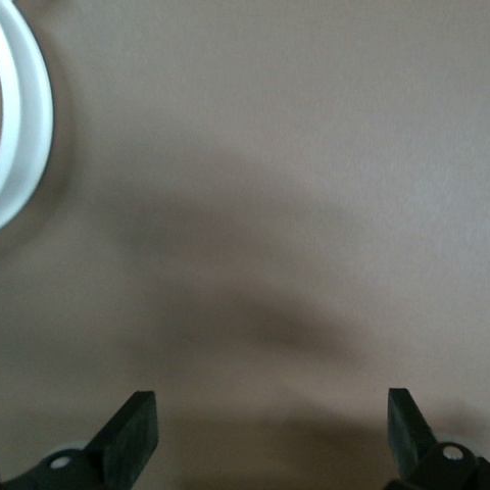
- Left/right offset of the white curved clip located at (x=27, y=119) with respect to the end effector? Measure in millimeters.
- Maybe 123 mm to the left.
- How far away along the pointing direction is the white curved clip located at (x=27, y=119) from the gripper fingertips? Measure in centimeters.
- Roughly 3.9 cm ahead of the tips.
